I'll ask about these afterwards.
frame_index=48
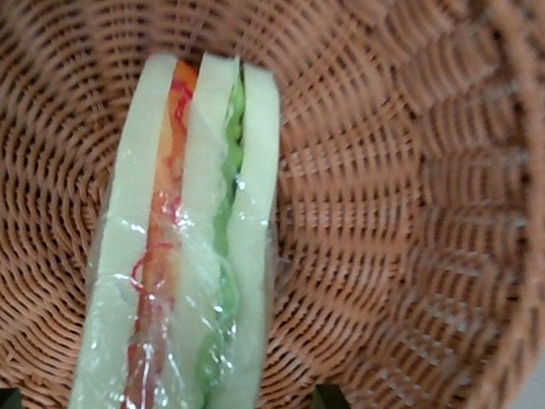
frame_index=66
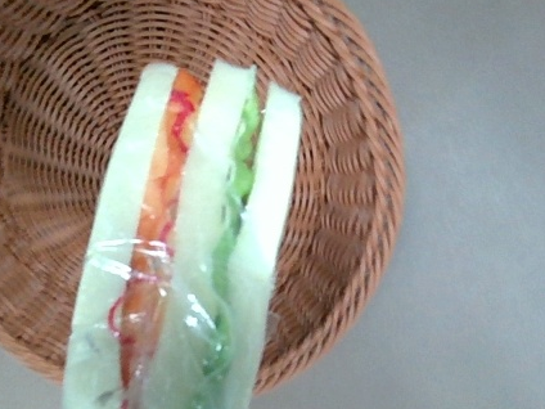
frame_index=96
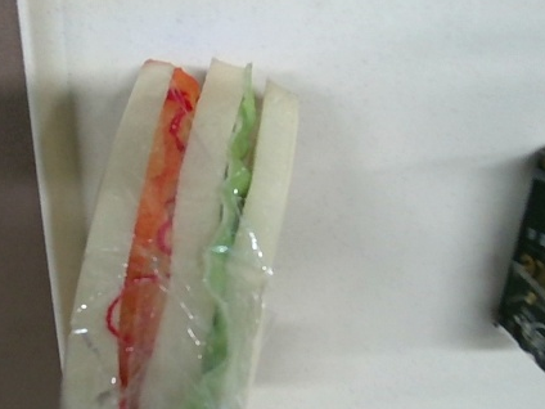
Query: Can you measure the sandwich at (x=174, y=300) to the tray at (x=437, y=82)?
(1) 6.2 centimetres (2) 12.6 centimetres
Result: 2
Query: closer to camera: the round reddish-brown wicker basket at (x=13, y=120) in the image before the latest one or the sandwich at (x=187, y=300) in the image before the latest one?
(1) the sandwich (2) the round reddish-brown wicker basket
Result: 1
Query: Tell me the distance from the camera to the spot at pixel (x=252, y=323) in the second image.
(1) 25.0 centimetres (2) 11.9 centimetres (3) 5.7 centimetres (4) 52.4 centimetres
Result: 2
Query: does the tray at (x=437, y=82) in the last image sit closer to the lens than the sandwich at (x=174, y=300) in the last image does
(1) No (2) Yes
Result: 1
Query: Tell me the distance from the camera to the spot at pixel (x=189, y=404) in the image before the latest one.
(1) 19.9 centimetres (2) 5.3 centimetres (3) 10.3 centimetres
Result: 3
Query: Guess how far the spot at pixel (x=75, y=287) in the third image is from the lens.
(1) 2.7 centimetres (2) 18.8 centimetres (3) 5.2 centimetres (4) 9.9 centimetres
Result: 2
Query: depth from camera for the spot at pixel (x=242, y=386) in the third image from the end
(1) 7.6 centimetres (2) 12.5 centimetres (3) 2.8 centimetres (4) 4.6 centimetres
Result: 2
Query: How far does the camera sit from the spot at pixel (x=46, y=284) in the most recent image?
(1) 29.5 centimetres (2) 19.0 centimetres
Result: 2
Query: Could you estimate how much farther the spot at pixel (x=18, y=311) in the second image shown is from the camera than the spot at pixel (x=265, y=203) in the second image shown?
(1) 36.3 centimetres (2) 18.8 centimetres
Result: 2
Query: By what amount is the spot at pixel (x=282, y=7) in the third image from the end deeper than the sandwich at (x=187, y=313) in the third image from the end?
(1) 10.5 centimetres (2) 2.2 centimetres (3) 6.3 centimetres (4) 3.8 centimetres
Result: 3
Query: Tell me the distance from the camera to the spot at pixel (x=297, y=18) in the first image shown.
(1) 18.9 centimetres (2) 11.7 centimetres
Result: 1
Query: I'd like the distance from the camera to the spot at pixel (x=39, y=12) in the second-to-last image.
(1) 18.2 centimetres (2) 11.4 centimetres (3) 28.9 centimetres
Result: 3
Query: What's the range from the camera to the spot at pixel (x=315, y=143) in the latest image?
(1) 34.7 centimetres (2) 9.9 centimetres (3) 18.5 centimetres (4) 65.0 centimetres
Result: 3
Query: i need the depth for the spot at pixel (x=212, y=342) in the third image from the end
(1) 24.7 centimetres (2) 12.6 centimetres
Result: 2
